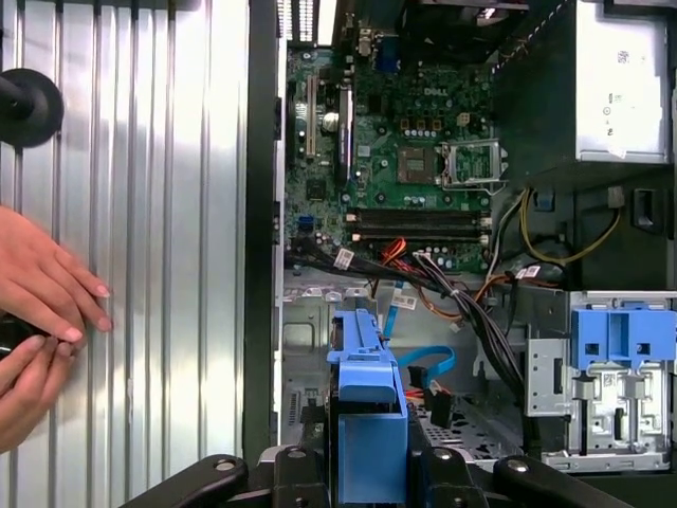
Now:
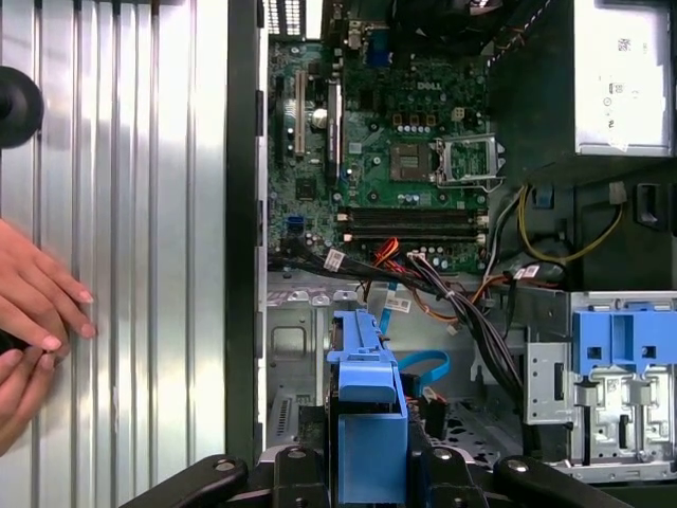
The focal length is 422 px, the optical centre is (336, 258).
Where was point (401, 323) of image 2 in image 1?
[407, 320]
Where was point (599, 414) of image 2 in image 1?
[595, 407]
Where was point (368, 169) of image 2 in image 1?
[376, 172]
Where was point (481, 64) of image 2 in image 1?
[486, 71]
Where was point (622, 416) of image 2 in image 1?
[617, 409]
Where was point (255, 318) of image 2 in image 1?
[272, 312]
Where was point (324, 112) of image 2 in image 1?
[334, 116]
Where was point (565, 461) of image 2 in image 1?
[563, 452]
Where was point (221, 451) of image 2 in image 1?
[231, 445]
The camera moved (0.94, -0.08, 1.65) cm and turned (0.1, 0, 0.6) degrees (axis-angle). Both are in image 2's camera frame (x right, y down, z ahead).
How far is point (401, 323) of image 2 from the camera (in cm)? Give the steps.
In image 1: (407, 320)
Lens distortion: small
With the camera's turn undone = (407, 320) rotated by (-0.1, 0, -0.6) degrees = (408, 320)
Parallax in x = 408 - 401 = 7 px, too small to triangulate
Depth ≈ 46.3 cm
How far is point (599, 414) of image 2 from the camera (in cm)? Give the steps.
In image 1: (595, 407)
Lens distortion: small
With the camera's turn undone = (595, 407) rotated by (-0.1, 0, -0.6) degrees = (597, 405)
Parallax in y = 405 - 414 = -9 px, too small to triangulate
Depth ≈ 31.1 cm
